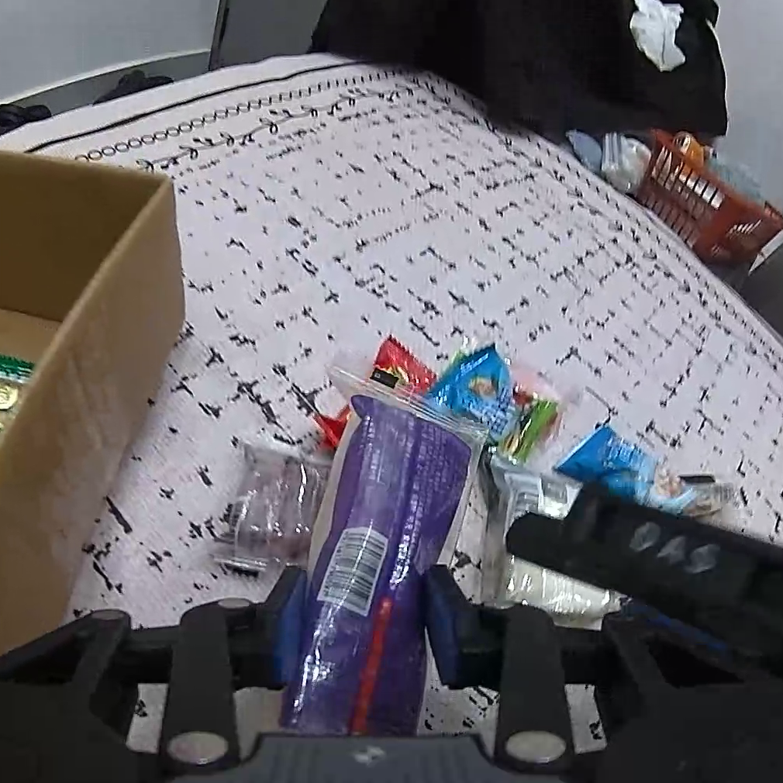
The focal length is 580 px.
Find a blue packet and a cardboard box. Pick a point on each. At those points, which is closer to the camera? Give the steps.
Blue packet: at (478, 388), depth ~ 26.0 cm
Cardboard box: at (64, 254), depth ~ 21.3 cm
Comparison: 21.3 < 26.0
Answer: cardboard box
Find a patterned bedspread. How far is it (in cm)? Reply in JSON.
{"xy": [353, 205], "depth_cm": 34.5}
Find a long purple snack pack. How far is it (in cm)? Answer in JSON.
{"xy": [401, 471], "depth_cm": 15.5}
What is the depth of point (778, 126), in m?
0.593
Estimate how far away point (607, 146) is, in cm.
50.4
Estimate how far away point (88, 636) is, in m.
0.085
